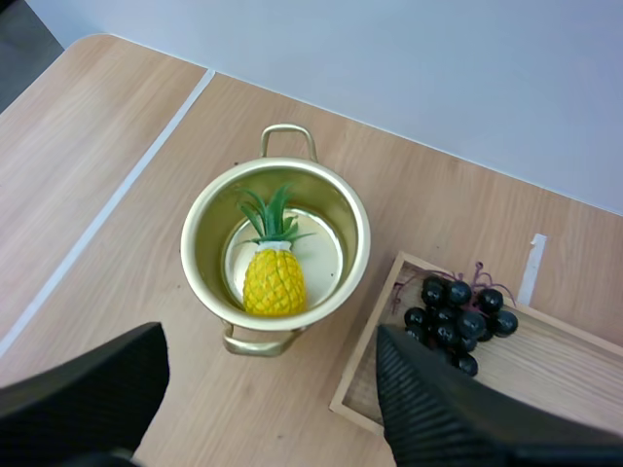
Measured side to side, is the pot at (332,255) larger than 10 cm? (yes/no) Yes
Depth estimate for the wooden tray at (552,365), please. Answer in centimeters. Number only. 33.7
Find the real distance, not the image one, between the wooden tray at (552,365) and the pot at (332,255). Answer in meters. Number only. 0.226
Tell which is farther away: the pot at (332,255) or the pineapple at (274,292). pot
